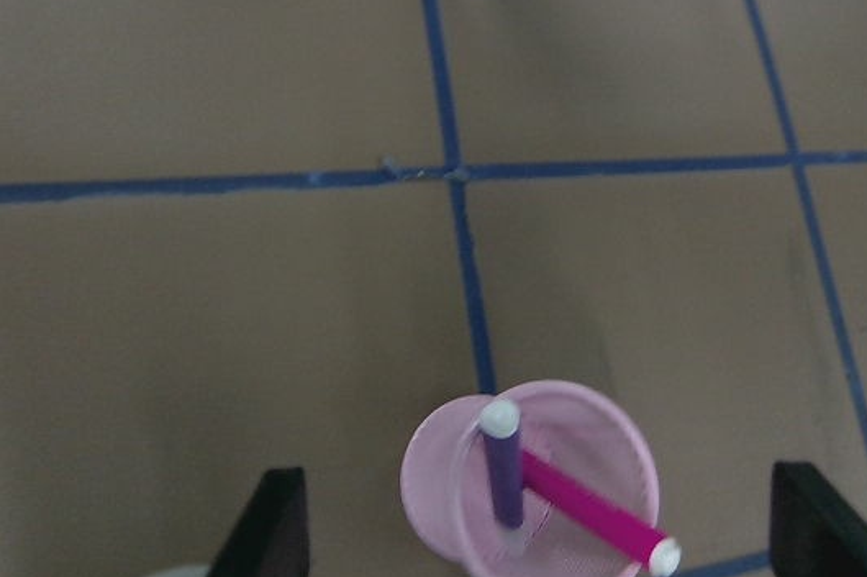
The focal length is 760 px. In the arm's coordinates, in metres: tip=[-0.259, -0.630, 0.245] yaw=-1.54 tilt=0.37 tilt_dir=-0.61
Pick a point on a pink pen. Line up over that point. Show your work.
Pink pen: pixel (646, 545)
Spot straight below the gripper: (396, 404)
Error right in the image ≈ 0.081 m
Error up in the image ≈ -0.047 m
Image right, in the arm's axes = (cos(yaw), sin(yaw)) = (cos(-1.54), sin(-1.54)) = (0.031, -1.000)
Image up, in the arm's axes = (-sin(yaw), cos(yaw)) = (1.000, 0.031)
Move = error right · image right + error up · image up = 0.081 · (0.031, -1.000) + (-0.047) · (1.000, 0.031) = (-0.044, -0.082) m
Goal = tip + move = (-0.259, -0.630) + (-0.044, -0.082) = (-0.303, -0.712) m
Distance to move = √((-0.044)² + (-0.082)²) = 0.093 m
Already lined up (within 0.02 m)? 0.093 ≥ 0.02, so no
